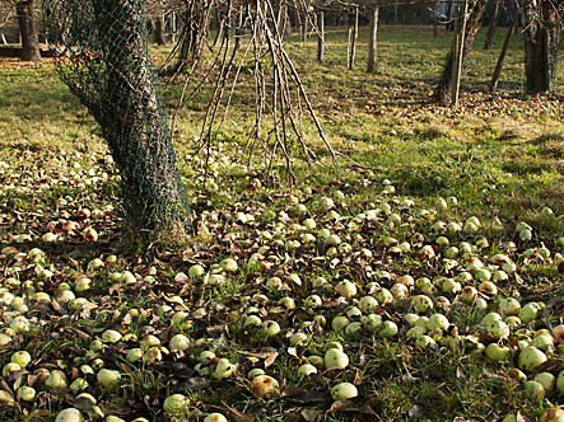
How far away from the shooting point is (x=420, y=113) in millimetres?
10892

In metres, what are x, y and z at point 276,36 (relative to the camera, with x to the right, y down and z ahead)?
(-0.04, -1.22, 3.55)

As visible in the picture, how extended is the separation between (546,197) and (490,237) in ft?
4.46

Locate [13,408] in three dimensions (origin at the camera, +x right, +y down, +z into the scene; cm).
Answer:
(-133, 98, 255)

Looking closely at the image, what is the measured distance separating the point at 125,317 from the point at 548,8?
12480 mm

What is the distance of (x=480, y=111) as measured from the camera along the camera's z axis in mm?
11134

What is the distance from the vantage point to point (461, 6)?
36.0 feet

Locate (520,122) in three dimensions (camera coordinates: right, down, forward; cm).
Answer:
(451, -168, 970)

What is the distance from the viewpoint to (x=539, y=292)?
3.44 meters

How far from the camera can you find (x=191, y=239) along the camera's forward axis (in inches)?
173

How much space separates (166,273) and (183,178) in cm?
254

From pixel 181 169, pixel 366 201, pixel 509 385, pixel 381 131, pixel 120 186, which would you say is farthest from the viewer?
pixel 381 131

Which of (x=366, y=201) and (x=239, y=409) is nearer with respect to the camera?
(x=239, y=409)

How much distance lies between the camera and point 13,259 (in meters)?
4.23

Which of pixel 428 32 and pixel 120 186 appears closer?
pixel 120 186

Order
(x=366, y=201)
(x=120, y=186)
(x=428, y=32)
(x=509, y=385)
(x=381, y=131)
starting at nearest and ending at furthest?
1. (x=509, y=385)
2. (x=120, y=186)
3. (x=366, y=201)
4. (x=381, y=131)
5. (x=428, y=32)

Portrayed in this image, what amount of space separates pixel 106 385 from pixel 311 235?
2.17 metres

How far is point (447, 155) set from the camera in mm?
7080

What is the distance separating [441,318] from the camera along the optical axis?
2.94 m

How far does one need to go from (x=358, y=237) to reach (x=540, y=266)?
1402 millimetres

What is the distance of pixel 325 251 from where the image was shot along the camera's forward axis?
4202 mm

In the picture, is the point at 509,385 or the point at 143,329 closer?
the point at 509,385

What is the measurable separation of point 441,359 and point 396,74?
1544cm
